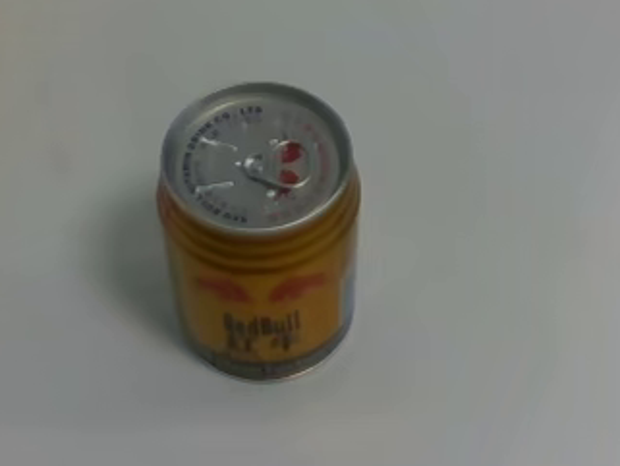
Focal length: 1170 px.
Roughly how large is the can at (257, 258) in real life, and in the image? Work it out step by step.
Real span ~ 10.3 cm
Edges: (257, 84), (257, 379)
Span in the image = 379 - 84 = 295 px
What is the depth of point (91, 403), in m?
0.40
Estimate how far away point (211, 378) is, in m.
0.41
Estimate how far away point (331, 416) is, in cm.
40.1
